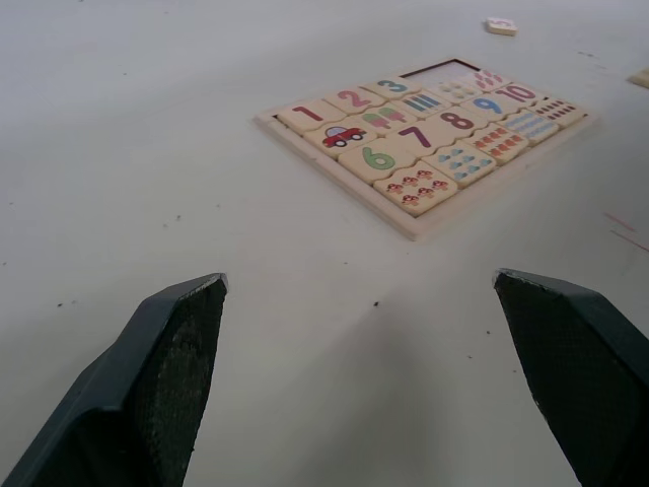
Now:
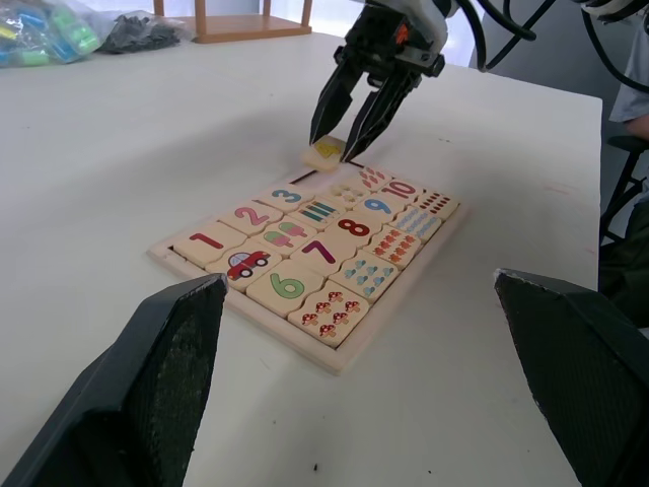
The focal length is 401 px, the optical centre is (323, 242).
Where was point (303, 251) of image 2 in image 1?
[400, 133]
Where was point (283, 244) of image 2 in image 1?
[381, 125]
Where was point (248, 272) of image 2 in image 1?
[343, 143]
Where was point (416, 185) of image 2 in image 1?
[537, 91]
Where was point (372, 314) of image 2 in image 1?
[460, 196]
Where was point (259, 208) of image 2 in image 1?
[362, 93]
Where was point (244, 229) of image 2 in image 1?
[345, 109]
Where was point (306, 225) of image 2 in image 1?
[407, 113]
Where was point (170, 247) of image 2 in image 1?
[274, 115]
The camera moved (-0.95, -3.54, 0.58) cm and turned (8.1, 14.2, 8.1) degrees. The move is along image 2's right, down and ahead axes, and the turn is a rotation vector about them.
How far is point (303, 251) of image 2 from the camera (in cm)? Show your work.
Match in image 1: (400, 133)
Lens distortion: small
Corrected for the turn = (400, 133) rotated by (-8.1, -14.2, -8.1) degrees = (288, 191)
Shift in y = 191 - 251 = -60 px
Pixels from centre = 191 - 242 = -51 px
Depth = (focal length * move down - pixels from centre * move ahead) / shift = (401 * (-3.54) - (-51) * 0.58) / (-60) = (-1419.54 - (-29.58)) / (-60) = -1389.96 / (-60) = 23.2 cm
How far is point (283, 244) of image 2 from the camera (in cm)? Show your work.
Match in image 1: (381, 125)
Lens distortion: small
Corrected for the turn = (381, 125) rotated by (-8.1, -14.2, -8.1) degrees = (268, 185)
Shift in y = 185 - 244 = -59 px
Pixels from centre = 185 - 242 = -57 px
Depth = (focal length * move down - pixels from centre * move ahead) / shift = (401 * (-3.54) - (-57) * 0.58) / (-59) = (-1419.54 - (-33.06)) / (-59) = -1386.48 / (-59) = 23.5 cm
